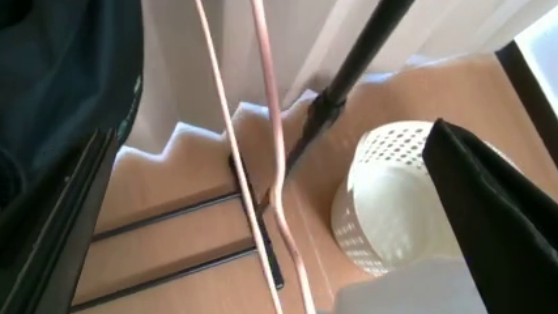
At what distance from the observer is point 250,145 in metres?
1.301

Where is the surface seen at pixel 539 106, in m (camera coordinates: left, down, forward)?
(-0.817, -0.160, 1.442)

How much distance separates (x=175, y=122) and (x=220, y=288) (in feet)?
1.552

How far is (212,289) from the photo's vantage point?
1.155 meters

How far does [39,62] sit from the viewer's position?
33.3cm

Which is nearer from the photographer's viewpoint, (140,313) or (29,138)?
(29,138)

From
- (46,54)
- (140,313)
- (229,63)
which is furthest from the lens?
(140,313)

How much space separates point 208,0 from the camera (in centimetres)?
67.0

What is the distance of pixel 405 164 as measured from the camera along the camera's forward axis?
1.271 meters

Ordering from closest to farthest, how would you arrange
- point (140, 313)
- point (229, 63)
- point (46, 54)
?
point (46, 54) < point (229, 63) < point (140, 313)

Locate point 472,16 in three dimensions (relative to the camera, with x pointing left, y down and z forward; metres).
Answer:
(-0.514, -0.378, 1.205)

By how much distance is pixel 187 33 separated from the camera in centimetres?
77.1

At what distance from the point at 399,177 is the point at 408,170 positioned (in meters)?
0.032

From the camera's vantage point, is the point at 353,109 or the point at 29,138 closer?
the point at 29,138

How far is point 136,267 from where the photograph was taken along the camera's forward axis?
1.138 meters

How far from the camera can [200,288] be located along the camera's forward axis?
115.0 centimetres

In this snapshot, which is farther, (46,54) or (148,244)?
(148,244)

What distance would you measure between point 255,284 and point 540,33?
1.129 meters

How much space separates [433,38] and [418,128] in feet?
1.151

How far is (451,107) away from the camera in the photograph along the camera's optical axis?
4.803ft

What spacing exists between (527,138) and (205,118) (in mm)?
1045

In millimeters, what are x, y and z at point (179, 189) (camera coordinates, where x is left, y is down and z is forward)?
(289, 91, 1223)

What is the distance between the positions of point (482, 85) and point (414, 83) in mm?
238
